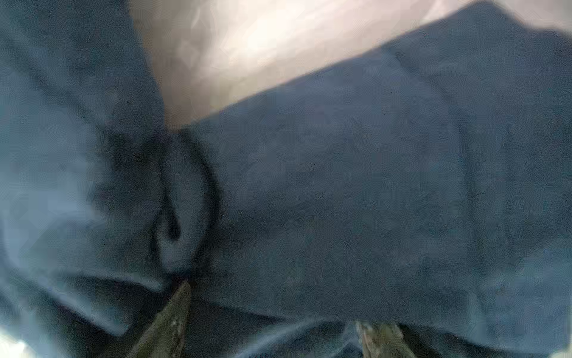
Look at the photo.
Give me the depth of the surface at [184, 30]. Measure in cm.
approx. 7.3 cm
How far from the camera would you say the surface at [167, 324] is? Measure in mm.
approx. 75 mm
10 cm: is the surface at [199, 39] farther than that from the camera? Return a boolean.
false
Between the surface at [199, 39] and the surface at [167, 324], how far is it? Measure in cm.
approx. 10.0 cm
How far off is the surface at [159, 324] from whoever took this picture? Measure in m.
approx. 0.072 m
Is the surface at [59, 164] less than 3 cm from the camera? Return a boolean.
false
